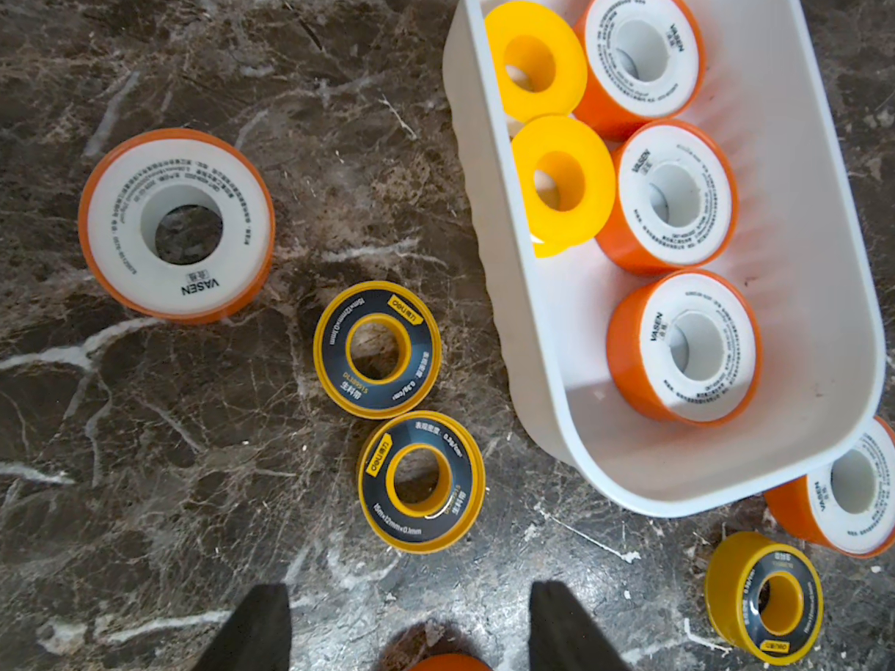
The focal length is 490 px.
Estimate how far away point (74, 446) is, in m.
0.20
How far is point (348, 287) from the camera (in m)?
0.23
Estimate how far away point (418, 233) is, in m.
0.24
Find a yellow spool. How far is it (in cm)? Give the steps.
Location: (775, 631)
Edges: (740, 647), (790, 546)
Apparent span = sqrt((790 - 740)**2 + (647 - 546)**2) = 113 px
True span ~ 5.3 cm
Depth = focal length * true span / apparent span = 490 * 5.3 / 113 = 23.0 cm
